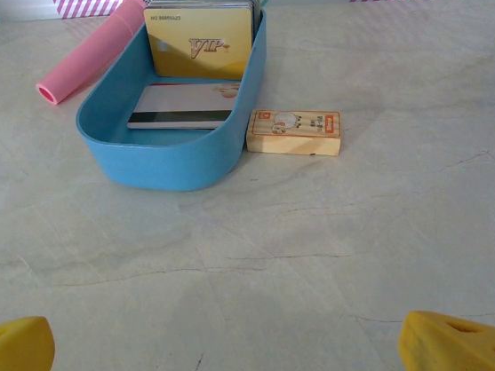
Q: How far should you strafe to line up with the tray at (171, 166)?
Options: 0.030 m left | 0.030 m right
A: 0.030 m left
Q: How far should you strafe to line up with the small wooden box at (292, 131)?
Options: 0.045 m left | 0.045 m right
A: 0.045 m right
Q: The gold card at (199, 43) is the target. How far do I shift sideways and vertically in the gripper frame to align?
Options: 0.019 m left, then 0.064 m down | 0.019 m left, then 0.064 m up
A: 0.019 m left, then 0.064 m up
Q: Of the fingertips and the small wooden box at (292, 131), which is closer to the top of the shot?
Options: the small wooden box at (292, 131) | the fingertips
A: the small wooden box at (292, 131)
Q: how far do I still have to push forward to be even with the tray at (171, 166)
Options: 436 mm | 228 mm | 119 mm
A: 119 mm
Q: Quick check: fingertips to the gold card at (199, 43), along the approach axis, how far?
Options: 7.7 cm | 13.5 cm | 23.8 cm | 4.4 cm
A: 23.8 cm
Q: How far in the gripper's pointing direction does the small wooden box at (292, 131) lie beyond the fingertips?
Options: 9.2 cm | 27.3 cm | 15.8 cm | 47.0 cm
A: 15.8 cm
